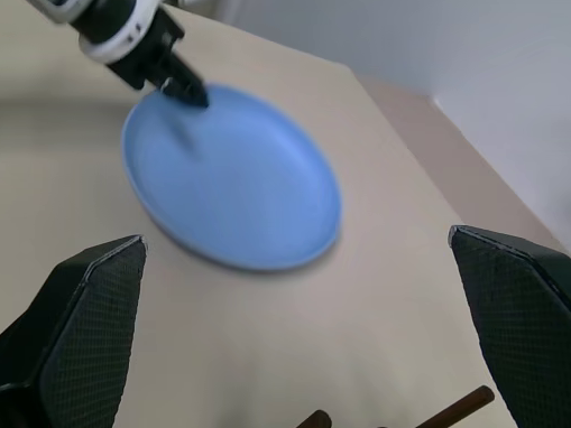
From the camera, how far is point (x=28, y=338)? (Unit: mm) 58mm
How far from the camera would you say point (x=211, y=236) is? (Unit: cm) 31.5cm
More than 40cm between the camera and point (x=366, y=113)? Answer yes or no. yes
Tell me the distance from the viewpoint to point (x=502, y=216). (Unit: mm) 607mm
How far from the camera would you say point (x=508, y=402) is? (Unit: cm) 8.2cm
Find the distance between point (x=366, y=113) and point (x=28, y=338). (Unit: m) 0.629m
